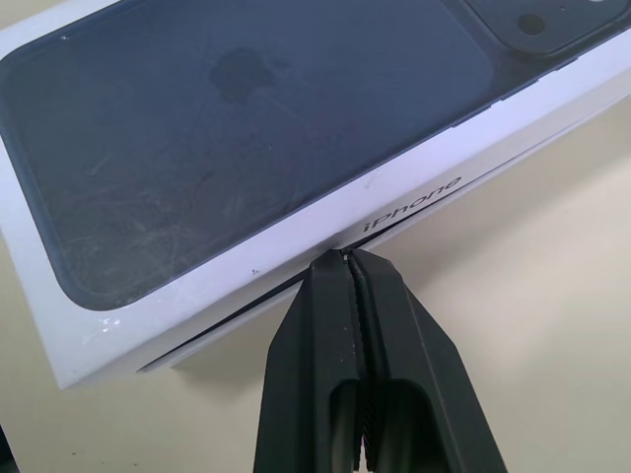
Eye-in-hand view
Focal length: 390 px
Which one is deeper in the image, the spot at (257,94) or the spot at (483,273)?
spot at (483,273)
Camera distance of the spot at (523,32) in centimetres? Just the number.
9.9
How far does the camera sit from the spot at (171,98) in centimetres? Just the number.
9.9
Camera-to-spot at (59,317) range in centimetres? Just the number.
8.4
